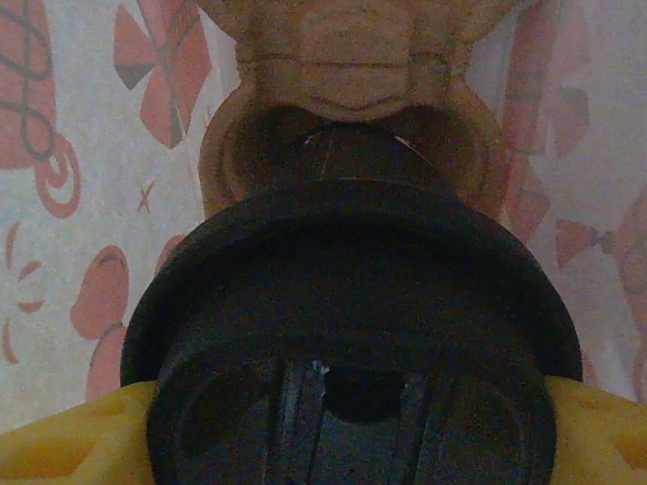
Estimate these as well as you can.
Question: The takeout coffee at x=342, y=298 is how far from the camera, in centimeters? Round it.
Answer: Roughly 7 cm from the viewpoint.

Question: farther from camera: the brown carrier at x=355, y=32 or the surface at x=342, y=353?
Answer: The brown carrier at x=355, y=32 is further.

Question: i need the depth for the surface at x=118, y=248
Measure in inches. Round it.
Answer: 5 in or so.

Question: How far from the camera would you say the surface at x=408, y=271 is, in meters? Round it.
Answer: That's 0.08 m.

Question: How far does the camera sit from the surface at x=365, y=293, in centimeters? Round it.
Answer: It's about 7 cm away.

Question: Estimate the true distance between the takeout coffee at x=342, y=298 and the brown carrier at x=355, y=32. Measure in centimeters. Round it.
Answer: Estimated: 9 cm.

